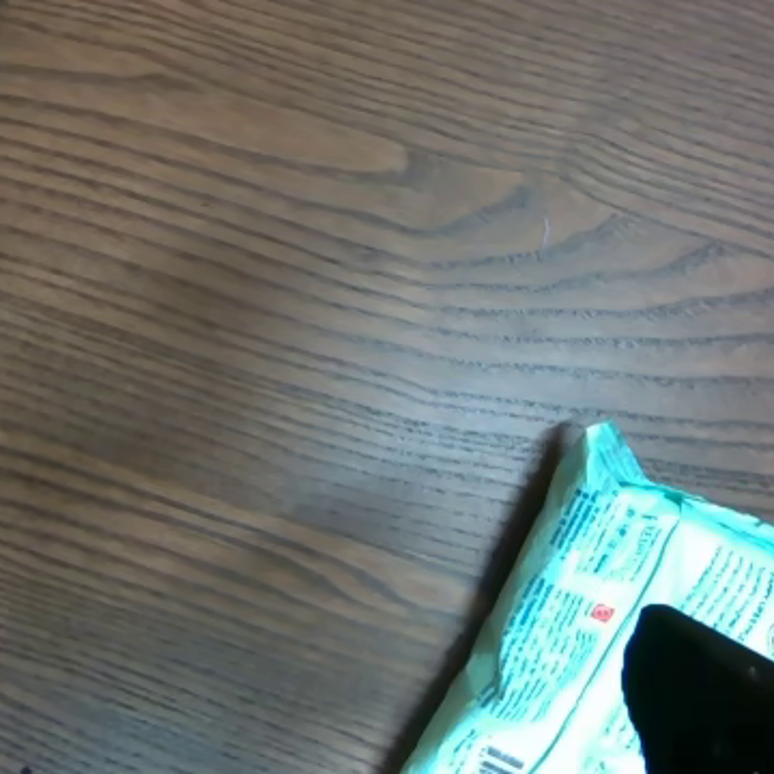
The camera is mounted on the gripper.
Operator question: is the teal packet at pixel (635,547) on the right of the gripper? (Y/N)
Y
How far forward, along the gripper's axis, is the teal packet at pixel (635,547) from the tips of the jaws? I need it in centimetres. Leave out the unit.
7.4
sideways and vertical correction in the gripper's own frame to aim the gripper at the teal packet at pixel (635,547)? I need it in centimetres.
right 9.2; down 4.5
